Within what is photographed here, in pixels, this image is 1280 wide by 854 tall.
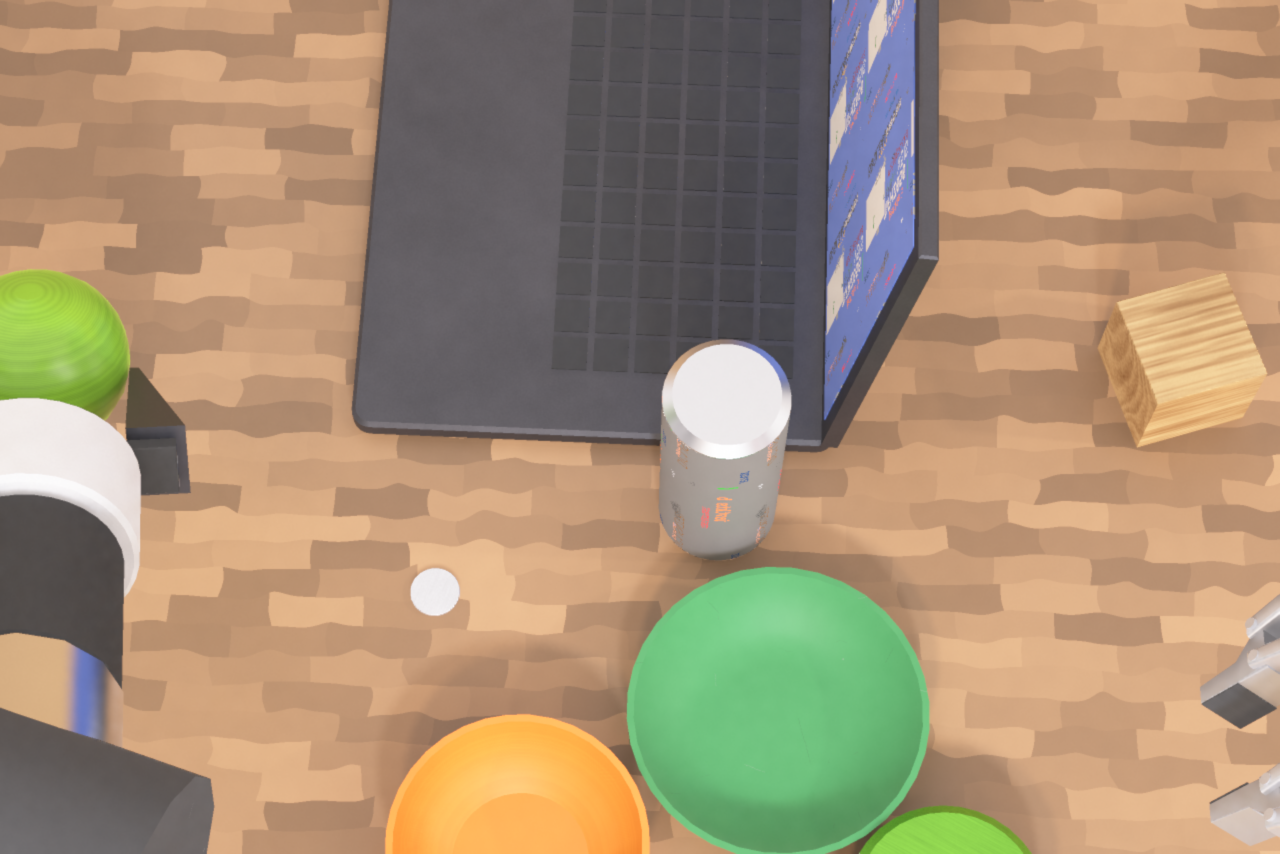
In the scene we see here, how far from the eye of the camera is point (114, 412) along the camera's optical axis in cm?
121.7

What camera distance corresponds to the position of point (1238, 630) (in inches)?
46.46

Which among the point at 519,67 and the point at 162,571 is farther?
the point at 519,67

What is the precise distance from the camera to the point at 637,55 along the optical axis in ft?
4.18

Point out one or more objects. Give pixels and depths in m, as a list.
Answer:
- can (722, 448): 1.069 m
- coin (435, 592): 1.183 m

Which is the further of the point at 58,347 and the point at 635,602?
the point at 635,602

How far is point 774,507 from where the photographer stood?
3.843 feet

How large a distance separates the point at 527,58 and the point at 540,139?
4.5 cm

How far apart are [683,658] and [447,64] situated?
1.048 feet

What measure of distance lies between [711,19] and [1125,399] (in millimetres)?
275

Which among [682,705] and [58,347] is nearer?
[58,347]

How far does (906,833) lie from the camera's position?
3.638 ft

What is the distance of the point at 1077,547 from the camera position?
1.20m

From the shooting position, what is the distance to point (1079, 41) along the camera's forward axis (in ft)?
4.25

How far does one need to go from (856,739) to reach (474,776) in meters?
0.17

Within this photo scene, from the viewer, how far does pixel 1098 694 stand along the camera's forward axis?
1.17 meters

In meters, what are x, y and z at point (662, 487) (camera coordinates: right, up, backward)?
(0.010, -0.026, -1.154)

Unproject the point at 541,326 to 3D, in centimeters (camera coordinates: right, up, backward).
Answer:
(-4.6, 4.7, -122.2)
